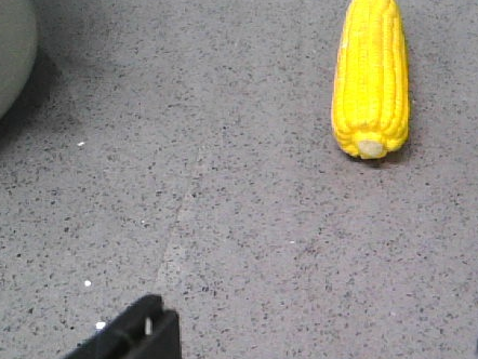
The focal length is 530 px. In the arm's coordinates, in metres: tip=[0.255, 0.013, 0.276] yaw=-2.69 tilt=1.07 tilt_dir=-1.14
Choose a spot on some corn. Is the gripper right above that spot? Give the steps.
Corn: pixel (371, 82)
Spot straight below the gripper: below the image
Gap right in the image ≈ 0.034 m
Gap up in the image ≈ 0.224 m
Image right, in the arm's axes = (cos(yaw), sin(yaw)) = (cos(-2.69), sin(-2.69)) = (-0.900, -0.436)
Image up, in the arm's axes = (-sin(yaw), cos(yaw)) = (0.436, -0.900)
Move = gap right × image right + gap up × image up = 0.034 × (-0.900, -0.436) + 0.224 × (0.436, -0.900) = (0.067, -0.216) m
New position = tip + move = (0.255, 0.013) + (0.067, -0.216) = (0.322, -0.203) m
Length of the move = √(0.067² + (-0.216)²) = 0.226 m
Lined up (within 0.02 m)? 0.226 ≥ 0.02, so no
